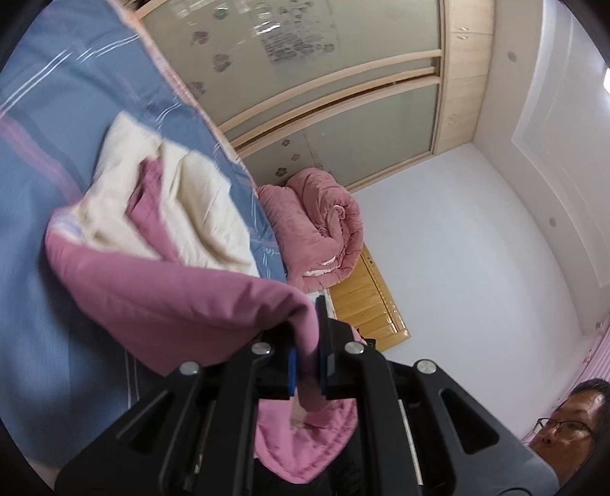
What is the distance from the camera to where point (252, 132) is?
3.817 ft

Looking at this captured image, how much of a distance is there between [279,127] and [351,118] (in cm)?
43.6

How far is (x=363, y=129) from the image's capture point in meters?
1.367

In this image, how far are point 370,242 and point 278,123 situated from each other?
1.025 meters

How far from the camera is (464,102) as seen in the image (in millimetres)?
1273

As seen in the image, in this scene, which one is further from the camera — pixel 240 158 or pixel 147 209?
pixel 240 158

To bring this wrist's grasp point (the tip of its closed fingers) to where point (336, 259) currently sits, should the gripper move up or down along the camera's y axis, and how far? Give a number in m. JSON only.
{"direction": "down", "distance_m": 0.064}

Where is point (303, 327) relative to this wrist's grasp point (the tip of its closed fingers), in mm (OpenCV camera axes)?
(-1, -2, -45)

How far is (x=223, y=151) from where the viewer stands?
936 mm

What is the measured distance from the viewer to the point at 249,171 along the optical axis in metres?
1.366

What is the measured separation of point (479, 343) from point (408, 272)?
75.4cm

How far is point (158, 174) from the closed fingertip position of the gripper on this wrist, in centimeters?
29.5

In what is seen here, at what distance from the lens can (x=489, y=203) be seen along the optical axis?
1.494 meters

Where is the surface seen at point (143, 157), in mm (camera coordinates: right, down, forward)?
(-239, -126, 270)

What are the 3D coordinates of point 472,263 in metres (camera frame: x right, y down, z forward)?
(1.201, 0.154, 1.383)

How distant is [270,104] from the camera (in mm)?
1018

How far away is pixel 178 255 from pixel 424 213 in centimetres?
173.8

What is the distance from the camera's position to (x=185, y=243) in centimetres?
32.3

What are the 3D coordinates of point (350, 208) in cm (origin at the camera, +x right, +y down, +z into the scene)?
(23.3, -17.8, 119.9)

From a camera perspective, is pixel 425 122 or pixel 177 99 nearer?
pixel 177 99

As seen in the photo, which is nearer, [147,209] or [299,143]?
[147,209]

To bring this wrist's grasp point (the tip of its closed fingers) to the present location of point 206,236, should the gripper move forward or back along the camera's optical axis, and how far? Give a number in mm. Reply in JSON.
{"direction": "forward", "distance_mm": 220}

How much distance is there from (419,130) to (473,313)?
1393mm

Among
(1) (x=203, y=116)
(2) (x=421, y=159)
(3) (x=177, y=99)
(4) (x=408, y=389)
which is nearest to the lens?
(4) (x=408, y=389)

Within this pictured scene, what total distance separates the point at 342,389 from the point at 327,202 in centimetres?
111.3

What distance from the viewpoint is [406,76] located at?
1.083 m

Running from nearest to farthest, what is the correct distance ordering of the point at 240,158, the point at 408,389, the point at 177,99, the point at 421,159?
1. the point at 408,389
2. the point at 177,99
3. the point at 240,158
4. the point at 421,159
